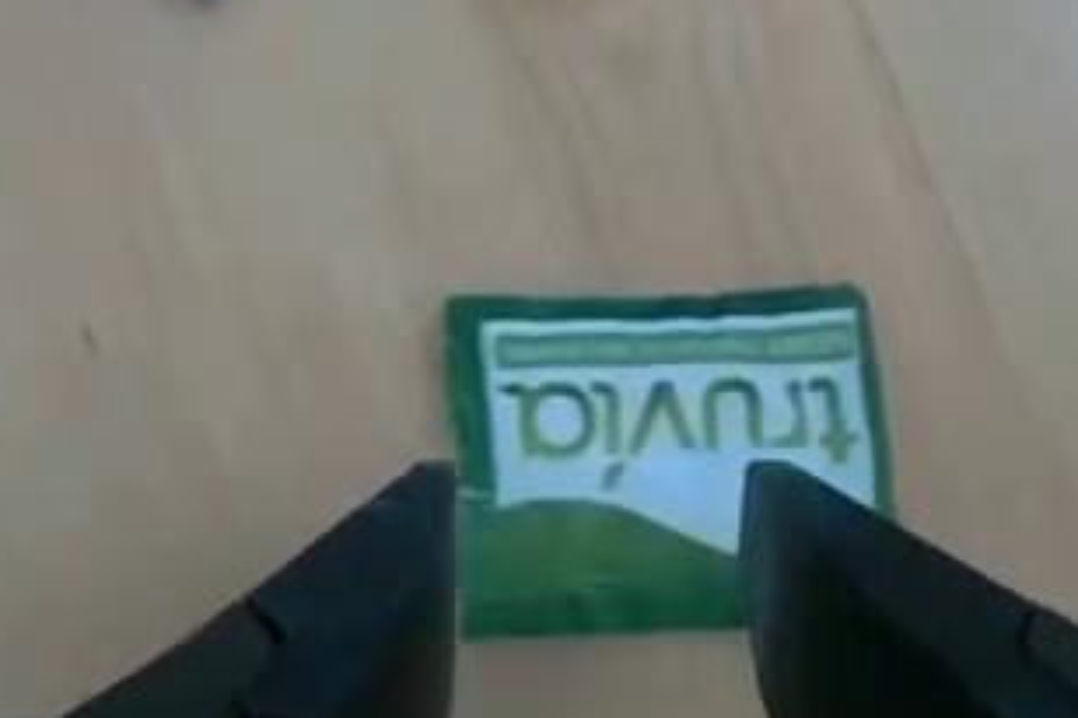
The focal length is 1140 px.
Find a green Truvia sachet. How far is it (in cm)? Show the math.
Pixel: (628, 397)
Endpoints: (665, 299), (675, 628)
Apparent size = √((675 − 665)² + (628 − 299)²) = 329 px
True size ≈ 3.9 cm
Depth = focal length × true size / apparent size = 1140 × 3.9 / 329 = 13.5 cm
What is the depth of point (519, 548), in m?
0.131
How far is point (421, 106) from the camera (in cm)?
14.1
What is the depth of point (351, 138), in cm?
14.0
